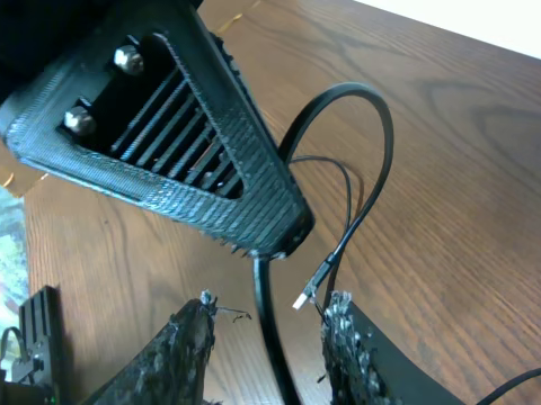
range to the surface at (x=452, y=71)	50 cm.
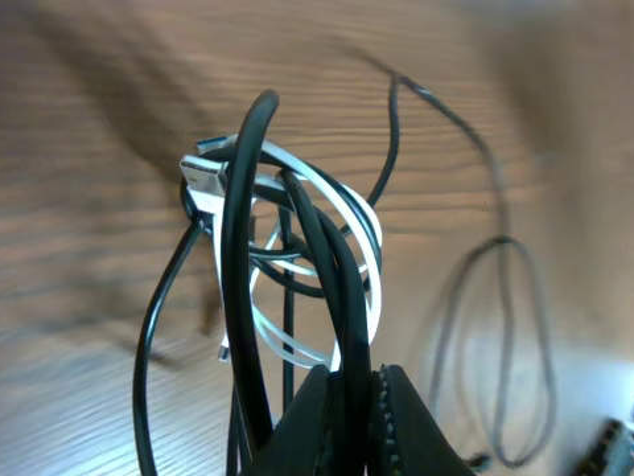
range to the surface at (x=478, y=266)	40 cm.
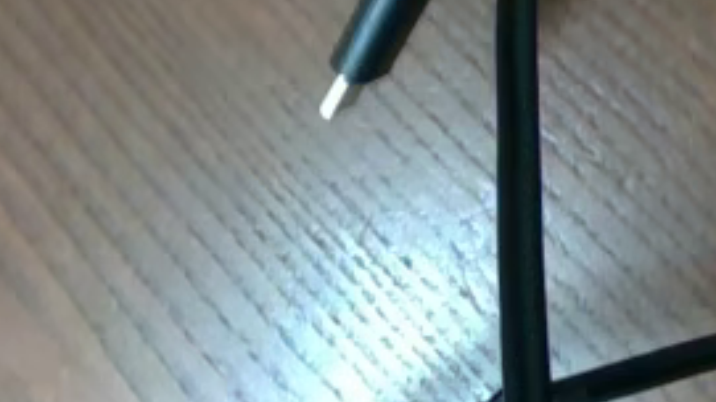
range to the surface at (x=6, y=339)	20 cm.
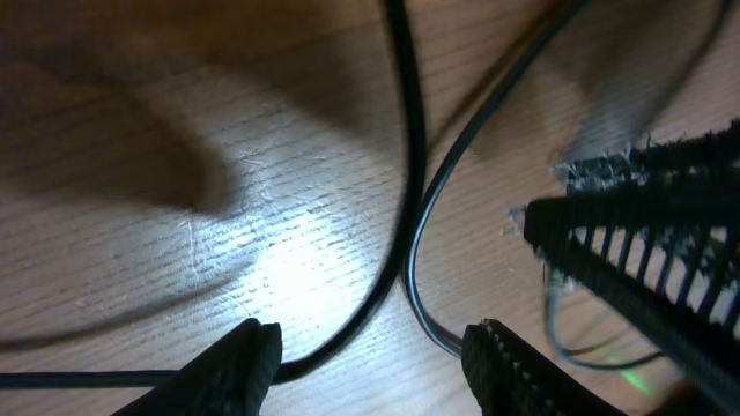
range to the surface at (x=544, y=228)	12 cm.
